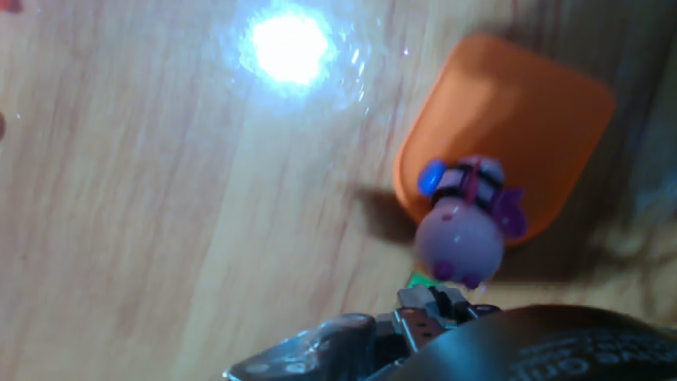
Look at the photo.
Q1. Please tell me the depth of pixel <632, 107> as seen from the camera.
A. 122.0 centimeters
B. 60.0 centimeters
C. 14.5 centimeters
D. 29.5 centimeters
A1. D.

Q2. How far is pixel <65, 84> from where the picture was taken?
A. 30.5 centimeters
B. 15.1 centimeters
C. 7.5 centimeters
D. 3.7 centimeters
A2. A.

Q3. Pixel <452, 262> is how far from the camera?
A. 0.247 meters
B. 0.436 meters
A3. A.

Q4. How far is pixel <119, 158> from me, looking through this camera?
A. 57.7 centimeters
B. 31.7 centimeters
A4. B.

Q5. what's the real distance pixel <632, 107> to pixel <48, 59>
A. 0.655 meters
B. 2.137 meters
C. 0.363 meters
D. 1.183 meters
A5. C.

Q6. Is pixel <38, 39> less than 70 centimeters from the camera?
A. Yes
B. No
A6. A.

